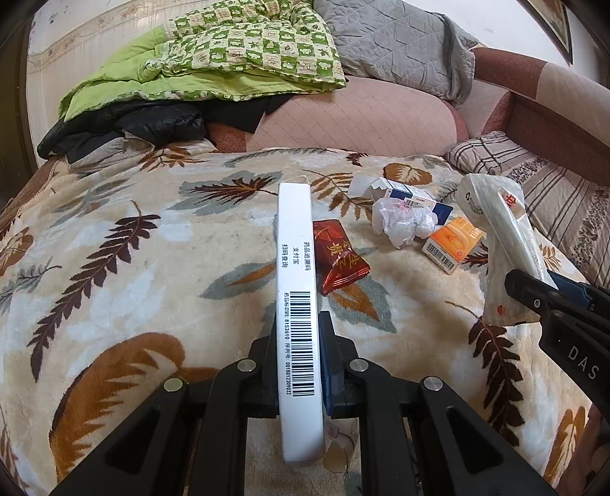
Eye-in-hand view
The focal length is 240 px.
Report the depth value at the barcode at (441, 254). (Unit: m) 0.231 m.
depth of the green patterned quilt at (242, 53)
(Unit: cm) 37.0 cm.
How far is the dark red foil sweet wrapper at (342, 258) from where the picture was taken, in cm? 19.4 cm.
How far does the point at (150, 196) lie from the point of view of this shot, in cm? 28.7 cm.
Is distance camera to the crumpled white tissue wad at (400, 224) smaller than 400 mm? Yep.
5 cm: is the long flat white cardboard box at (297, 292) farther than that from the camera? Yep.
